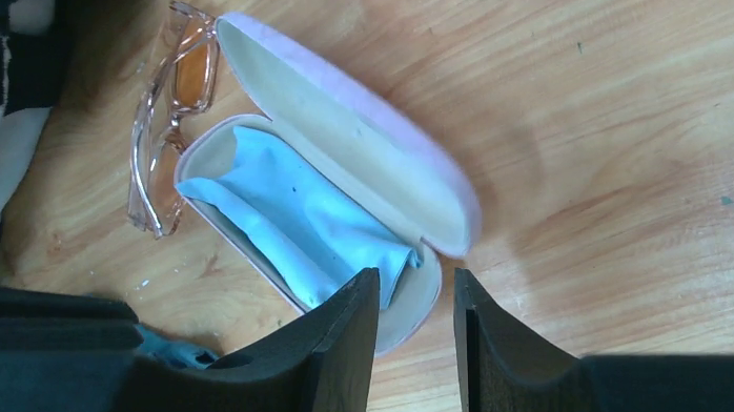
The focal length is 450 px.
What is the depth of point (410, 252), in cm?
20.7
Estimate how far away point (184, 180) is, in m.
0.234
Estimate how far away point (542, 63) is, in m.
0.190
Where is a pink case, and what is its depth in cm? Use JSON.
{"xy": [333, 120], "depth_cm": 21.4}
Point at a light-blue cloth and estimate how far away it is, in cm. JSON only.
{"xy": [321, 239], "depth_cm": 22.2}
